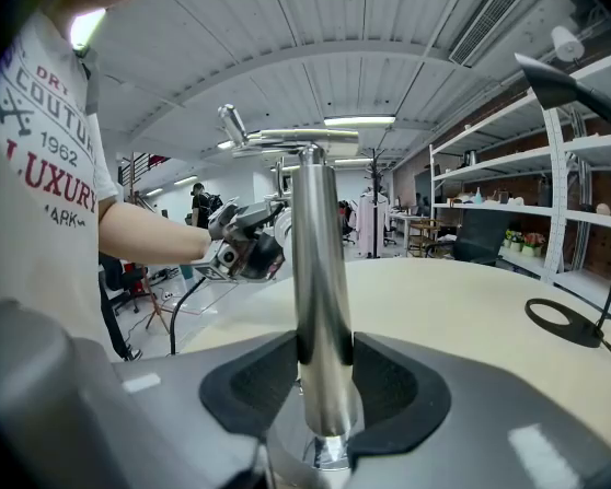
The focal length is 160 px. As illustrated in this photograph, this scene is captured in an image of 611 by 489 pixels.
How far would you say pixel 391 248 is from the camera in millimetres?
3523

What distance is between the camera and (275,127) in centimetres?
320.5

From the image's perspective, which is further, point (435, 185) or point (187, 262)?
point (435, 185)

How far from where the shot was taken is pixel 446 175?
1.66 metres

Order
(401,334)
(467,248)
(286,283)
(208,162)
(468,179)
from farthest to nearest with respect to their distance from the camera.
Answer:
(208,162) > (468,179) > (467,248) > (286,283) > (401,334)

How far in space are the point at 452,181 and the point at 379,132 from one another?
2.25 m

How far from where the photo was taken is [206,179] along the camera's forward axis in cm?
504.5

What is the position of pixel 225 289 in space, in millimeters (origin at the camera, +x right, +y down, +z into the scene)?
(-1148, 619, 2206)

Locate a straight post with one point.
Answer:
[321,295]

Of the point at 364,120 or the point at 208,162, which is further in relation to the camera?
the point at 208,162

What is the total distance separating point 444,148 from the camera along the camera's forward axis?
64.49 inches

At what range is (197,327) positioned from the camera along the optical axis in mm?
1379

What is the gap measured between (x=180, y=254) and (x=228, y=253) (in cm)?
9.5

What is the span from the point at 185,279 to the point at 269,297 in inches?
122.08

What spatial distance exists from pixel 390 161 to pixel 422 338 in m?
5.39

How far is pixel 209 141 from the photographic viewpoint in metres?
3.40

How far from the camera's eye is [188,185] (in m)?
5.00

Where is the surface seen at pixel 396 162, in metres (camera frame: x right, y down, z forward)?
(2.655, -2.502, 4.217)
